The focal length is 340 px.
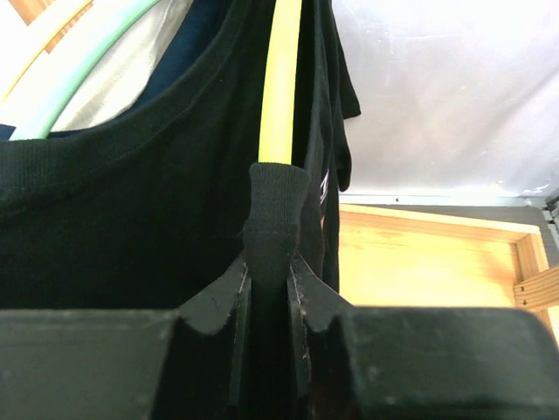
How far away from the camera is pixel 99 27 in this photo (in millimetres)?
155

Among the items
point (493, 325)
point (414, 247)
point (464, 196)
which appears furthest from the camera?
point (464, 196)

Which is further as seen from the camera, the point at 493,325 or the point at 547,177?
the point at 547,177

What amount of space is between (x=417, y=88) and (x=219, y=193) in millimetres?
387

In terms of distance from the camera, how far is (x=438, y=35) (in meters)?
0.41

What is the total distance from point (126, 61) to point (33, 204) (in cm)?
10.3

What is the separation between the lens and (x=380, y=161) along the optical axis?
611mm

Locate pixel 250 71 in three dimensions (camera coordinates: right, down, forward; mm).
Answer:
(-16, -90, 217)

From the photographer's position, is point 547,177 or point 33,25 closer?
point 33,25

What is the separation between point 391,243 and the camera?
621 millimetres

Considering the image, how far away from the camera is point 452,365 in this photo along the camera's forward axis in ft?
0.10

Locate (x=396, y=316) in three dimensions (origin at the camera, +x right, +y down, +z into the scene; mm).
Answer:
(12, 10, 34)

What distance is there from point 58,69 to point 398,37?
0.39 m

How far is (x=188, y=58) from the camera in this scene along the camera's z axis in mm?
209

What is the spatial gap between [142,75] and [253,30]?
0.08m

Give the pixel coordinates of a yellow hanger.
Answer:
(280, 80)

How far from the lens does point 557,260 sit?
60.5 cm

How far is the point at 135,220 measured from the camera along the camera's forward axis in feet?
0.55
